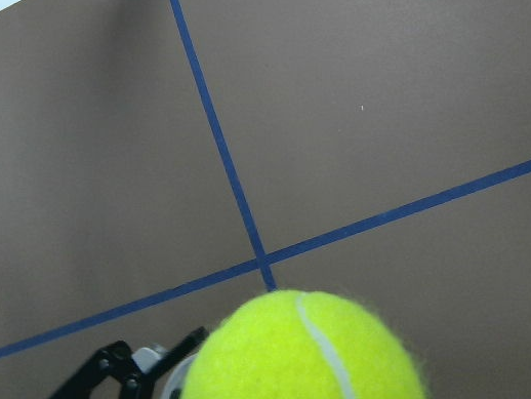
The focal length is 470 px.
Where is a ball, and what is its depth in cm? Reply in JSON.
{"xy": [291, 345], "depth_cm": 13.1}
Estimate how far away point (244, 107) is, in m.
0.497
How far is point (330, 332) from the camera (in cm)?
13.4
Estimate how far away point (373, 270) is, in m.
0.436
